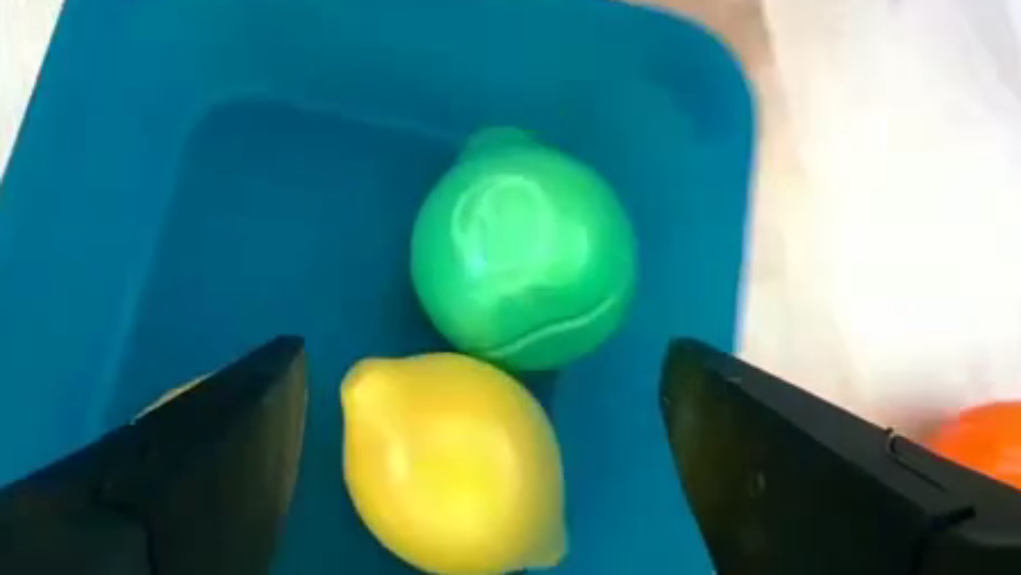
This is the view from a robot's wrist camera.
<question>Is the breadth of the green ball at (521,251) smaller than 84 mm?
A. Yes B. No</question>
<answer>A. Yes</answer>
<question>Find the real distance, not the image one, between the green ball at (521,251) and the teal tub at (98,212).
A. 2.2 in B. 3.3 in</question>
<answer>B. 3.3 in</answer>
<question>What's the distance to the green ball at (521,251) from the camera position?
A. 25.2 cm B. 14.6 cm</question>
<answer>B. 14.6 cm</answer>
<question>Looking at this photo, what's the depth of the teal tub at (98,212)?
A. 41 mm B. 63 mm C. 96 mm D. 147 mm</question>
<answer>D. 147 mm</answer>
